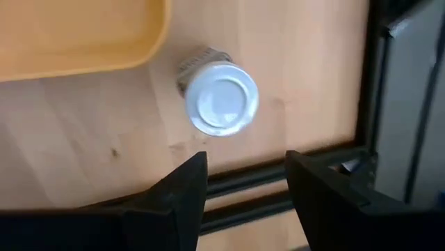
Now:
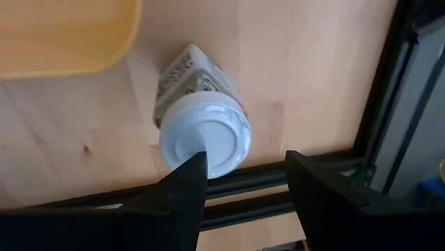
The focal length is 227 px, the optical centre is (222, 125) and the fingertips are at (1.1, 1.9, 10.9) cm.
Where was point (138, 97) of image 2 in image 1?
[158, 103]
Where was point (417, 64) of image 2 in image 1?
[395, 56]
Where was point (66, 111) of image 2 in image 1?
[99, 118]
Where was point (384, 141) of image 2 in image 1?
[382, 130]
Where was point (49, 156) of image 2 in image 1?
[83, 160]
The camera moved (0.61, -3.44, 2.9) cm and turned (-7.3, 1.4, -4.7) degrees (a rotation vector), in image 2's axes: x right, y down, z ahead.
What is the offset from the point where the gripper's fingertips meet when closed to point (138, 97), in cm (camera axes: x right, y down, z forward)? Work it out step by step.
Match in image 1: (158, 103)
Lens distortion: small
With the camera's turn undone = (158, 103) rotated by (7.3, -1.4, 4.7) degrees = (154, 67)
Parallax in y = 67 - 97 = -30 px
Pixels from centre = 67 - 125 = -58 px
Depth = (focal length * move down - pixels from centre * move ahead) / parallax = (227 * (-3.44) - (-58) * 2.9) / (-30) = (-780.88 - (-168.2)) / (-30) = -612.68 / (-30) = 20.4 cm
Right of the camera = (x - centre x) * depth / focal length = (138 - 222) * 20.4 / 227 = -7.5 cm
Down from the camera = (y - centre y) * depth / focal length = (97 - 125) * 20.4 / 227 = -2.5 cm
Offset = (right, down, depth) - fingertips = (-7.5, -2.5, 20.4) - (1.1, 1.9, 10.9) = (-8.6, -4.4, 9.5) cm
Between the fingers? no
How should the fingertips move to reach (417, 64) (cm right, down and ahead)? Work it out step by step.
Match in image 1: (395, 56)
Lens distortion: small
With the camera's turn undone = (395, 56) rotated by (7.3, -1.4, 4.7) degrees = (400, 40)
Parallax in y = 40 - 64 = -24 px
Pixels from centre = 40 - 125 = -85 px
Depth = (focal length * move down - pixels from centre * move ahead) / parallax = (227 * (-3.44) - (-85) * 2.9) / (-24) = (-780.88 - (-246.5)) / (-24) = -534.38 / (-24) = 22.3 cm
Right of the camera ≈ 19.5 cm
Down from the camera ≈ -6.1 cm
Offset = (right, down, depth) - fingertips = (19.5, -6.1, 22.3) - (1.1, 1.9, 10.9) = (18.4, -8.0, 11.4) cm
Between the fingers? no
